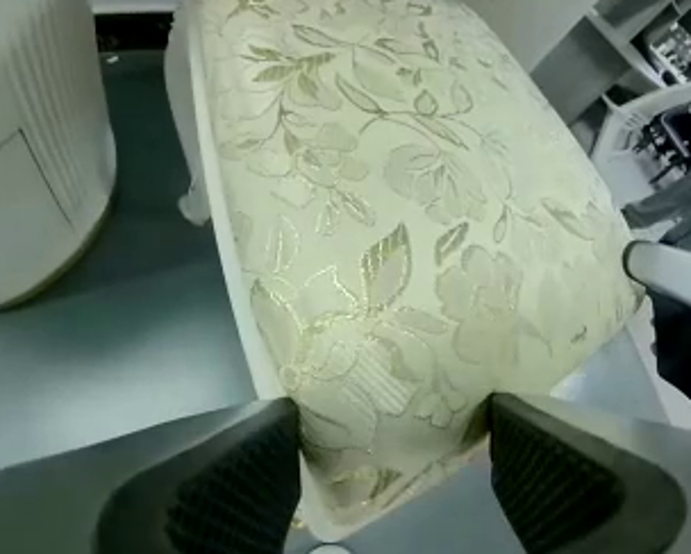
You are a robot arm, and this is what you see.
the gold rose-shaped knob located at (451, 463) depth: gold rose-shaped knob not found
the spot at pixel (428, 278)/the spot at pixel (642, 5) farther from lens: the spot at pixel (642, 5)
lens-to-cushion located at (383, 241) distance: 11.2 cm
